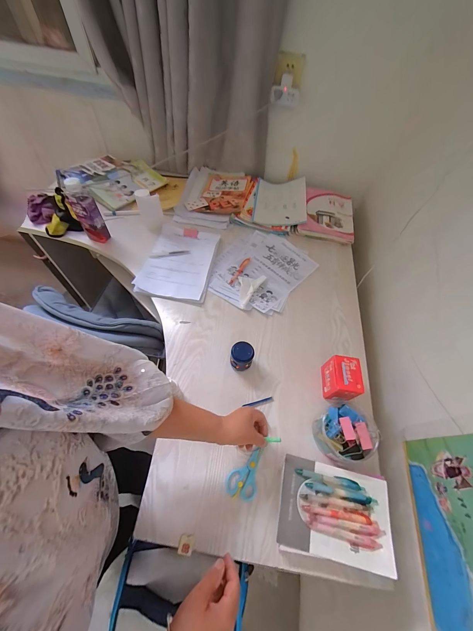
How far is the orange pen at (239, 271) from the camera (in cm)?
80.3
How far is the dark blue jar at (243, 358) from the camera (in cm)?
61.0
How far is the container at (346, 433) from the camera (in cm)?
53.5
